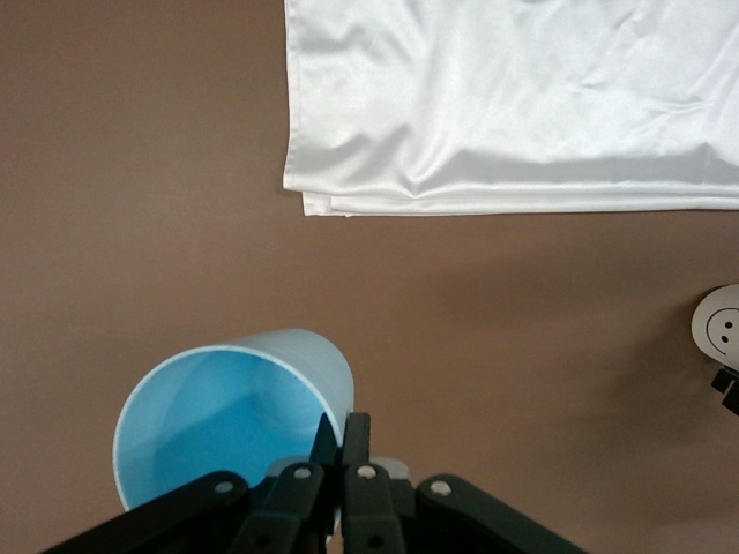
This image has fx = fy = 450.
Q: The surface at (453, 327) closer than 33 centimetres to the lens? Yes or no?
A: no
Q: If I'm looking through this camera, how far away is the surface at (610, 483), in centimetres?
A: about 53.8 centimetres
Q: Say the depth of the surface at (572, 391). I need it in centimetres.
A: about 51.8 centimetres
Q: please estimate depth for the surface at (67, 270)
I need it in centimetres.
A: about 51.9 centimetres
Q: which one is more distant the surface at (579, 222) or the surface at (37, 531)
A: the surface at (37, 531)
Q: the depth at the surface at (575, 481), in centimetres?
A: about 54.0 centimetres
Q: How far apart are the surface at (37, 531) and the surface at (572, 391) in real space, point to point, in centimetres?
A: about 71.0 centimetres
